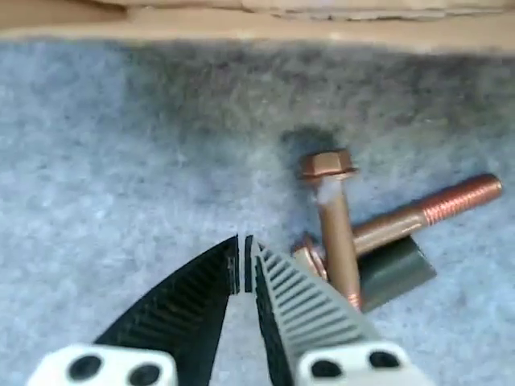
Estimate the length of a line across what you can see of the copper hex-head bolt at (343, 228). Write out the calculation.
True size ≈ 4.9 cm
Edges: (324, 152), (359, 290)
Size in pixels = √((359 − 324)² + (290 − 152)²) = 142 px
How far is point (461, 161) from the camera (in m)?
0.121
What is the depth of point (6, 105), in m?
0.114
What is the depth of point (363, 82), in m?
0.111
